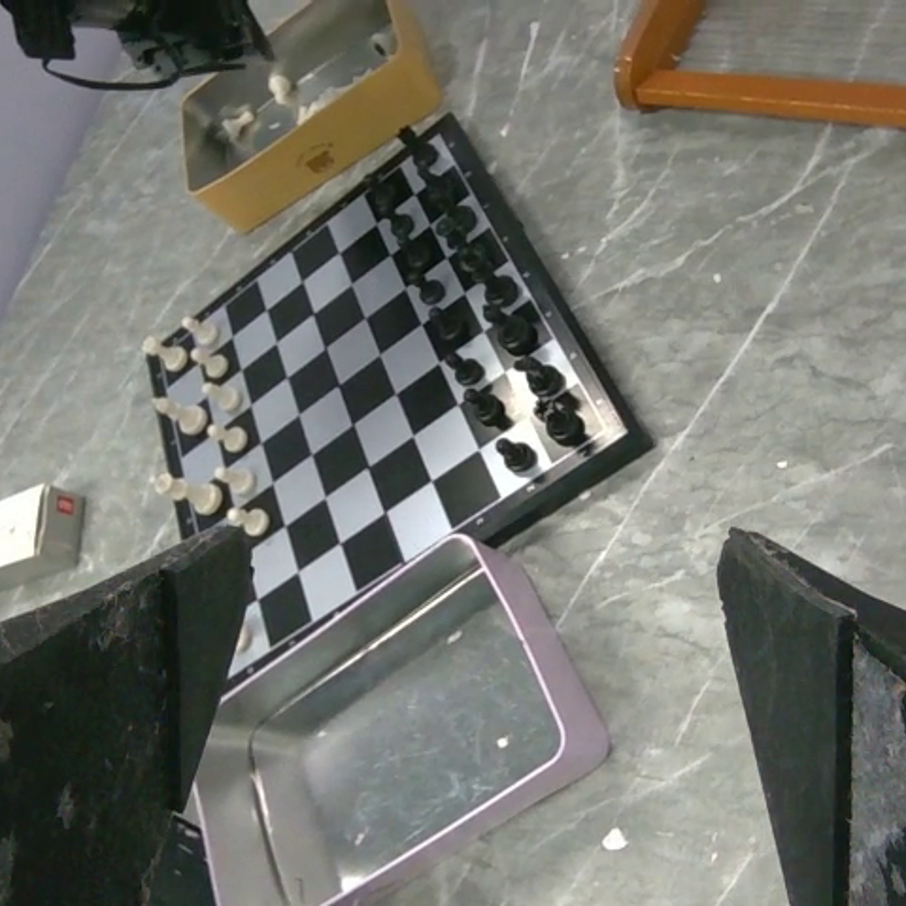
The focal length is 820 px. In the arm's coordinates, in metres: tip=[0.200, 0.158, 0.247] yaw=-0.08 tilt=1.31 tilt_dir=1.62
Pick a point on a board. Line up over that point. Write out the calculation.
Board: pixel (372, 461)
Spot straight below the gripper: (755, 694)
Gap right in the image: about -0.193 m
Gap up in the image: about 0.135 m
Image right, in the arm's axes = (cos(yaw), sin(yaw)) = (cos(-0.08), sin(-0.08)) = (0.997, -0.080)
Image up, in the arm's axes = (-sin(yaw), cos(yaw)) = (0.080, 0.997)
Move = gap right * image right + gap up * image up = -0.193 * (0.997, -0.080) + 0.135 * (0.080, 0.997) = (-0.182, 0.150) m
Target = tip + move = (0.200, 0.158) + (-0.182, 0.150) = (0.018, 0.308) m
Distance to move = sqrt((-0.182)^2 + 0.150^2) = 0.236 m
Lined up before the move (within 0.02 m)? 0.236 >= 0.02, so no
